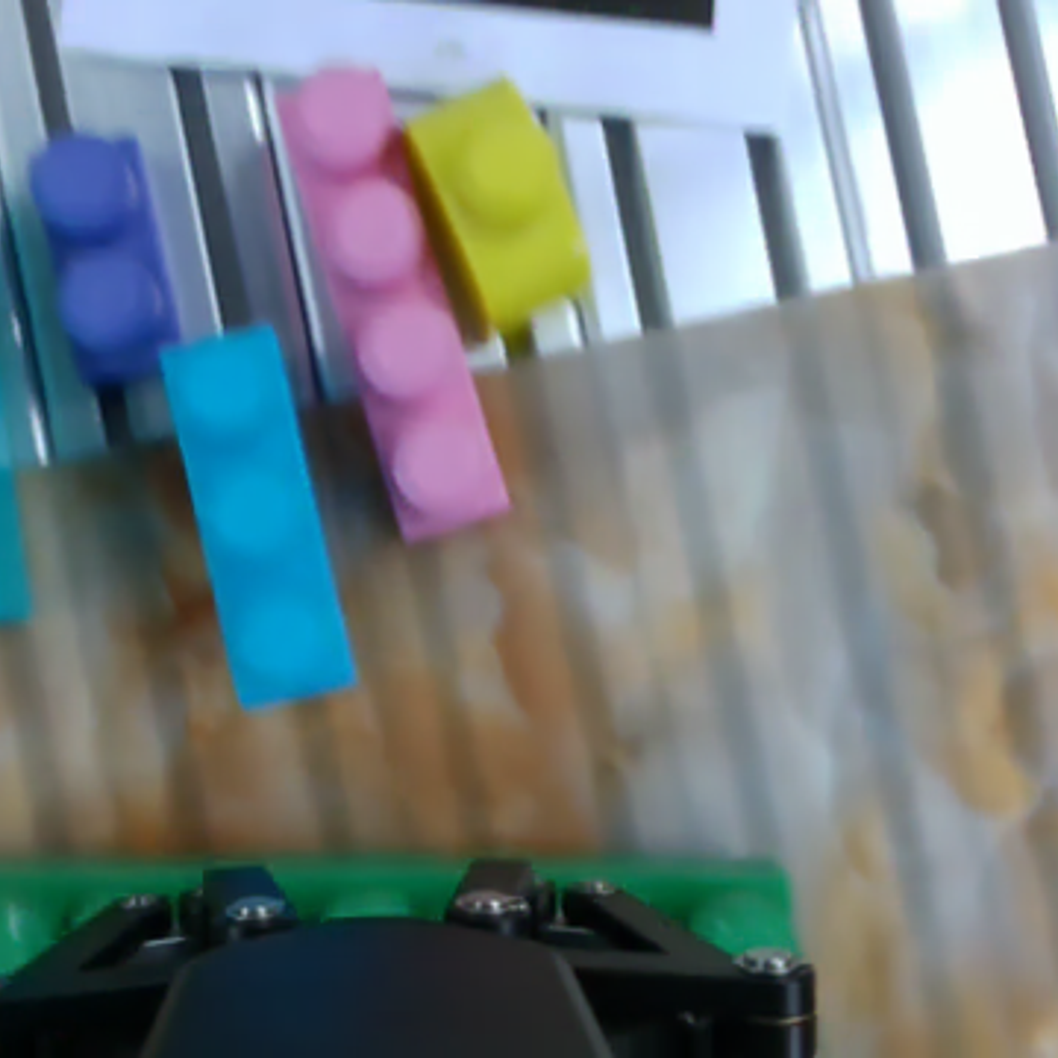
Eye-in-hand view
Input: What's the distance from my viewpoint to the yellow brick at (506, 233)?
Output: 13.6 inches
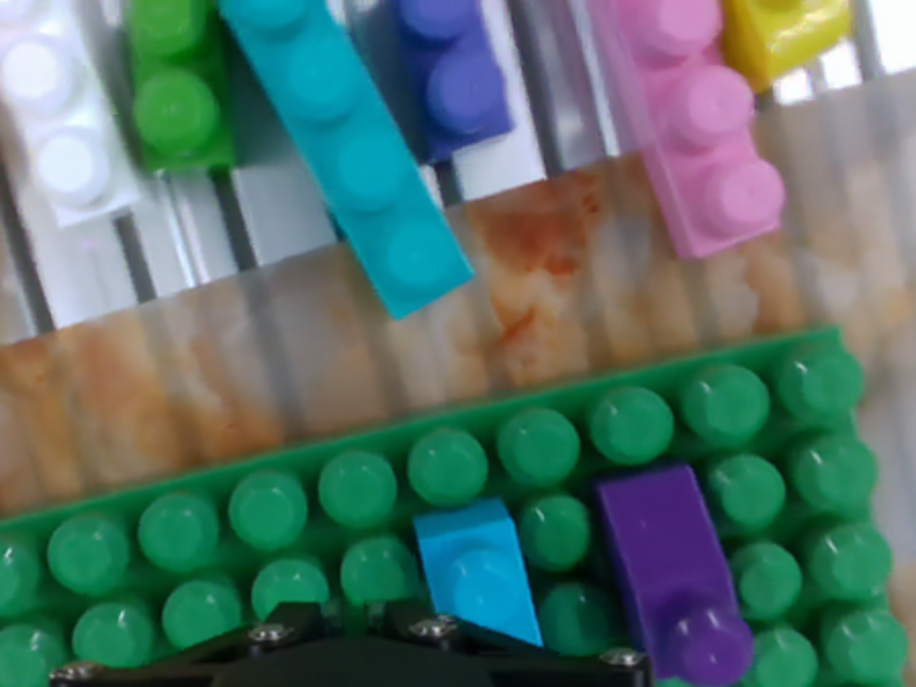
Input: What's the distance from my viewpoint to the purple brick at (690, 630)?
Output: 11.3 inches
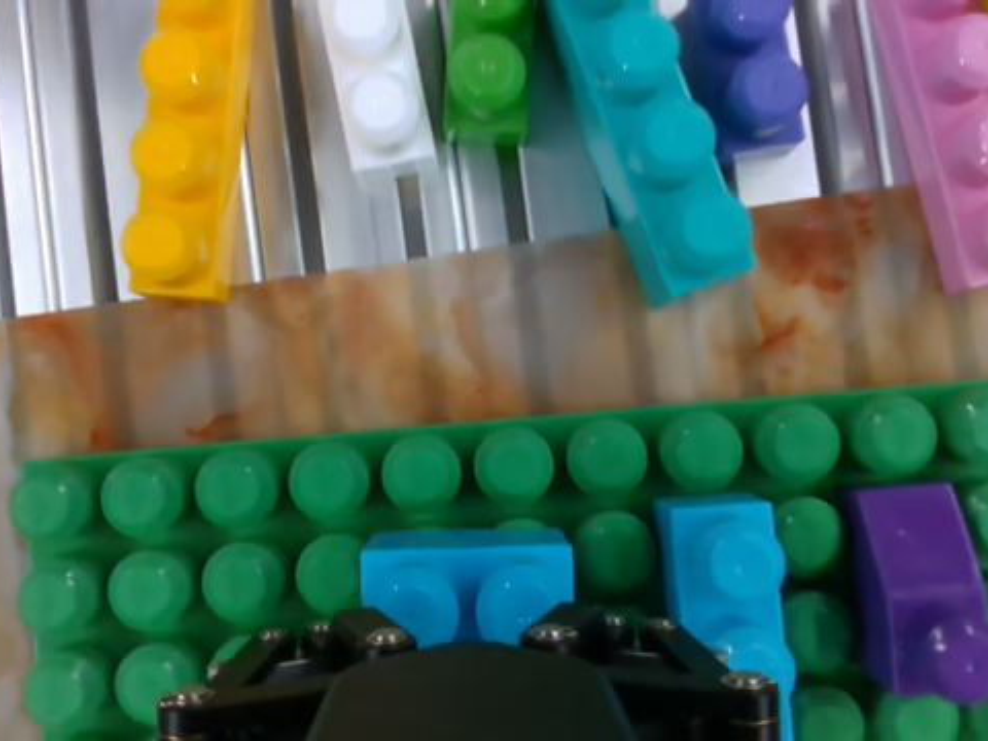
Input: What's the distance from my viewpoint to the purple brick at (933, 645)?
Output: 11.1 inches
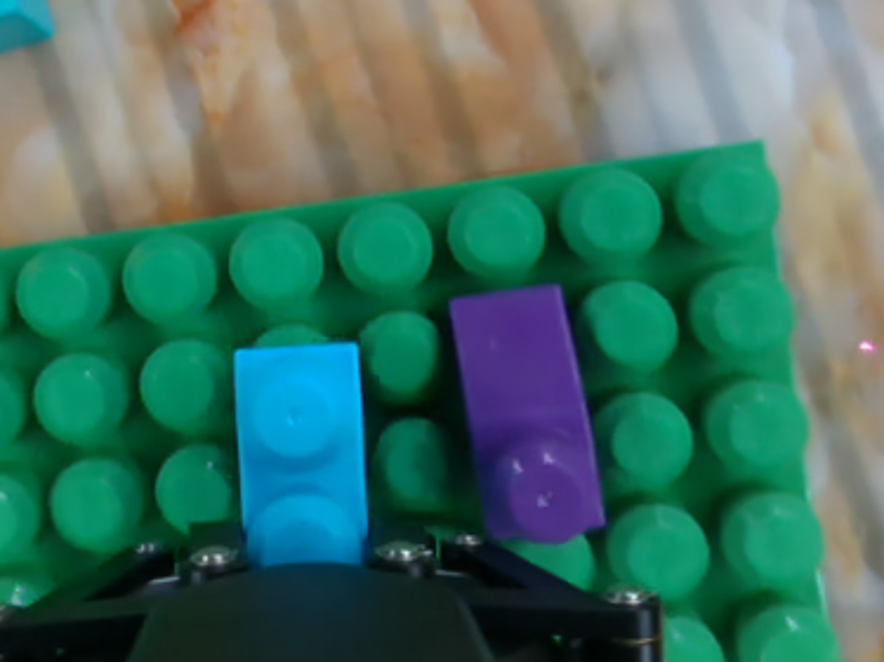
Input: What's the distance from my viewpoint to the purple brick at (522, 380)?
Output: 11.3 inches
